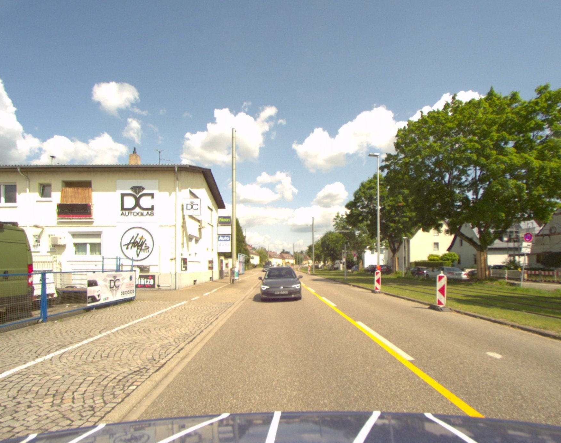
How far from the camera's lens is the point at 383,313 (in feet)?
30.7

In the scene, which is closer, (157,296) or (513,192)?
(157,296)

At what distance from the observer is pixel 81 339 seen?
19.8 feet

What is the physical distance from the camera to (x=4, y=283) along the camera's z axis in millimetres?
6202

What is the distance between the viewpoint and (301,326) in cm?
754

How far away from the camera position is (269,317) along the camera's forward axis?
893 centimetres

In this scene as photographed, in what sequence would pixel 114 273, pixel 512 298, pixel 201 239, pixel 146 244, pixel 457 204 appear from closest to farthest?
pixel 114 273 < pixel 512 298 < pixel 146 244 < pixel 201 239 < pixel 457 204

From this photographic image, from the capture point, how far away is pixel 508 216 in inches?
869

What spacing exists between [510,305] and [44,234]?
79.1 feet

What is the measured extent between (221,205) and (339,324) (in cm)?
2255

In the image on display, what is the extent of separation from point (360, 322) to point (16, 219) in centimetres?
2048

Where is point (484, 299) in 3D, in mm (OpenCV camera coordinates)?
(9653, 3707, 13499)

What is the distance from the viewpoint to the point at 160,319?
333 inches

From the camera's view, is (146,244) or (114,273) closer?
(114,273)

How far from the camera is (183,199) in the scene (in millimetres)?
18107

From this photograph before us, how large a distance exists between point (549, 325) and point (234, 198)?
1969 cm

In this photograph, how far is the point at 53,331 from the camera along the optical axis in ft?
22.0

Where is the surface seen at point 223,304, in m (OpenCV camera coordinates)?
(-2.39, 3.52, 11.94)

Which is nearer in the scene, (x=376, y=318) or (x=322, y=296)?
(x=376, y=318)

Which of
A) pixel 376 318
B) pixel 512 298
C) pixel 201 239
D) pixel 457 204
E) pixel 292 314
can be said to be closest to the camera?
pixel 376 318

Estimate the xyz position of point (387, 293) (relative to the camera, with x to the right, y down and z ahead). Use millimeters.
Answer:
(5822, 3942, 15620)

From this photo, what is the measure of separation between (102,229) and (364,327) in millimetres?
16436

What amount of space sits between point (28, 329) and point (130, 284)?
432 cm
